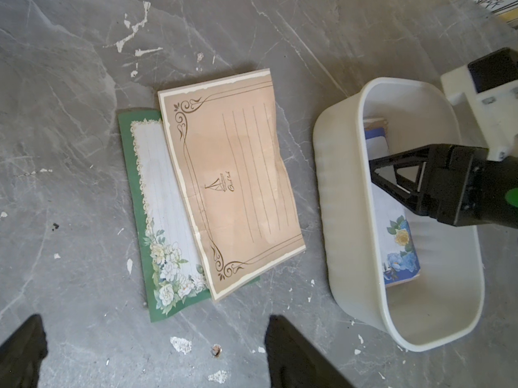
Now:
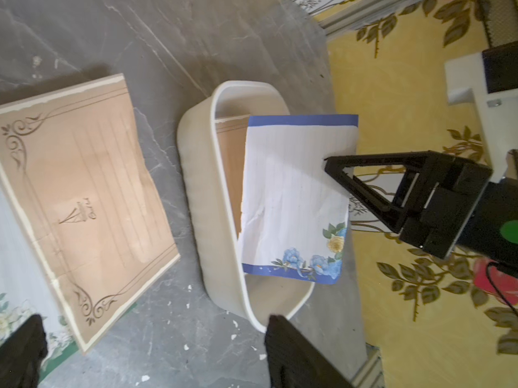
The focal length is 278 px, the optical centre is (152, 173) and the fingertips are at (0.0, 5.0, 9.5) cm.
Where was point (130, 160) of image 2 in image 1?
[268, 145]
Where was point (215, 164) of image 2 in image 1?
[358, 157]
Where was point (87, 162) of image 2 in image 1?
[231, 142]
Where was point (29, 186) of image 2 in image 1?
[187, 153]
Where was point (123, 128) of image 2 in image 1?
[264, 117]
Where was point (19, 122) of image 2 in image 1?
[185, 102]
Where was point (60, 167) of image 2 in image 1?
[210, 142]
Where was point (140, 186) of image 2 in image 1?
[275, 171]
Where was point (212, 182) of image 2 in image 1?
[354, 177]
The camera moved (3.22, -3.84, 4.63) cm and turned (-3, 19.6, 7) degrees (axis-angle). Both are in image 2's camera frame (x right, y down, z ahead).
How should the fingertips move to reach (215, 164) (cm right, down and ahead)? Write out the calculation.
Same point in image 1: (358, 157)
Lens distortion: small
Without the rotation = (358, 157) rotated by (3, -19.6, -7) degrees = (234, 130)
Shift in y = 130 - 164 = -34 px
Pixels from centre = 130 - 173 = -43 px
Depth = (focal length × move down - pixels from centre × move ahead) / shift = (278 × (-3.84) - (-43) × 4.63) / (-34) = (-1067.52 - (-199.09)) / (-34) = -868.43 / (-34) = 25.5 cm
Right of the camera = (x - centre x) × depth / focal length = (215 - 152) × 25.5 / 278 = 5.8 cm
Down from the camera = (y - centre y) × depth / focal length = (164 - 173) × 25.5 / 278 = -0.8 cm
Offset = (right, down, depth) - fingertips = (5.8, -0.8, 25.5) - (0.0, 5.0, 9.5) = (5.8, -5.8, 16.0) cm
Between the fingers? no
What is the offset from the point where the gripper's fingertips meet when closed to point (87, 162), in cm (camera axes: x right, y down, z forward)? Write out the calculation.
Same point in image 1: (231, 142)
Lens distortion: small
Without the rotation = (231, 142) rotated by (3, -19.6, -7) degrees = (129, 125)
Shift in x = 129 - 87 = 42 px
Pixels from centre = 129 - 152 = -23 px
Depth = (focal length × move right - pixels from centre × move ahead) / shift = (278 × 3.22 - (-23) × 4.63) / 42 = (895.16 - (-106.49)) / 42 = 1001.65 / 42 = 23.8 cm
Right of the camera = (x - centre x) × depth / focal length = (87 - 152) × 23.8 / 278 = -5.6 cm
Down from the camera = (y - centre y) × depth / focal length = (162 - 173) × 23.8 / 278 = -0.9 cm
Offset = (right, down, depth) - fingertips = (-5.6, -0.9, 23.8) - (0.0, 5.0, 9.5) = (-5.6, -5.9, 14.3) cm
Between the fingers? no
